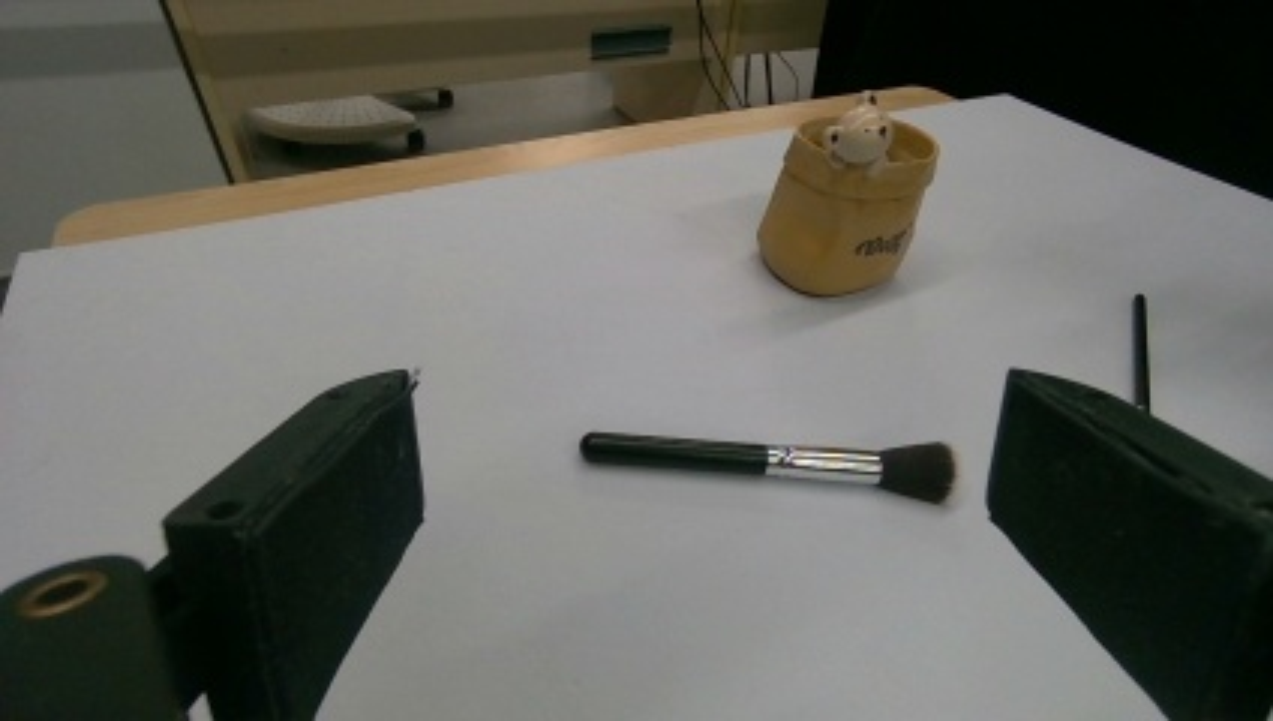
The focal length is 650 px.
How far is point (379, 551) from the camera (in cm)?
8.2
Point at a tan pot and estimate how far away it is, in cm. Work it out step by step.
Position in the image: (836, 223)
Edges: (778, 182), (914, 228)
Size in pixels = sqrt((914 - 778)**2 + (228 - 182)**2) = 144 px
Real size ~ 7.7 cm
Depth = focal length * real size / size in pixels = 650 * 7.7 / 144 = 34.8 cm
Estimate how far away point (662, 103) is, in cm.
195.1
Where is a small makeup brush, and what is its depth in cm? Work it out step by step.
Position in the image: (914, 470)
Edges: (610, 463), (952, 473)
Size in pixels = sqrt((952 - 610)**2 + (473 - 463)**2) = 342 px
Real size ~ 13.4 cm
Depth = focal length * real size / size in pixels = 650 * 13.4 / 342 = 25.5 cm
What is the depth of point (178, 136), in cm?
120.4
